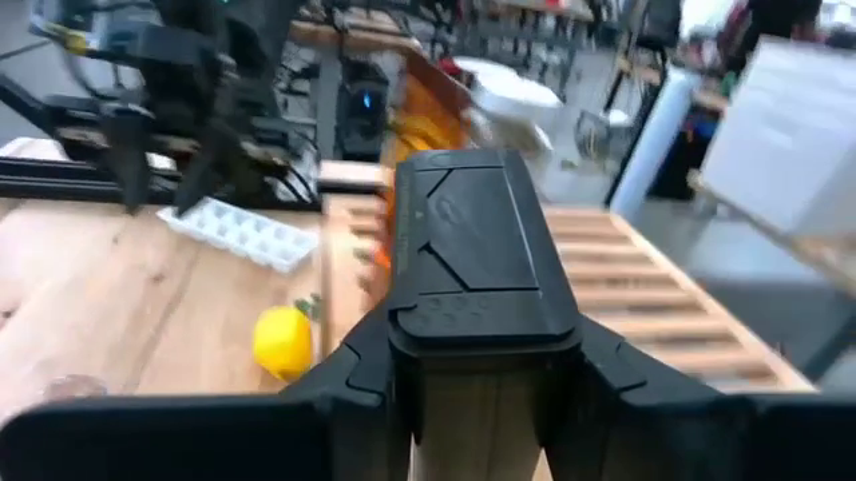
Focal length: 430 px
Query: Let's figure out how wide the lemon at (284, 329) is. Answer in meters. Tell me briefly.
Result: Side to side, the width of the lemon at (284, 329) is about 0.05 m.
